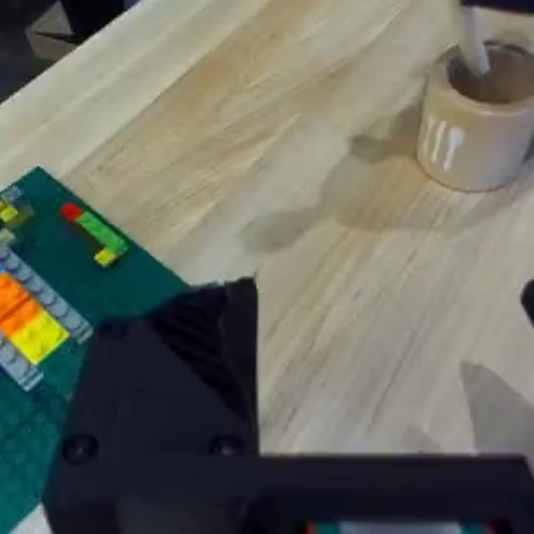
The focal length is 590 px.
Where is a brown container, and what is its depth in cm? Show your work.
Position in the image: (483, 112)
Endpoints: (468, 191), (498, 43)
Apparent span = √((498 - 468)² + (191 - 43)²) = 151 px
Actual span ≈ 7.9 cm
Distance = focal length × actual span / apparent span = 590 × 7.9 / 151 = 30.9 cm
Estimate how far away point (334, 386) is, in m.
0.269
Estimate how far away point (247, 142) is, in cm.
36.1
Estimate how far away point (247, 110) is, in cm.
37.7
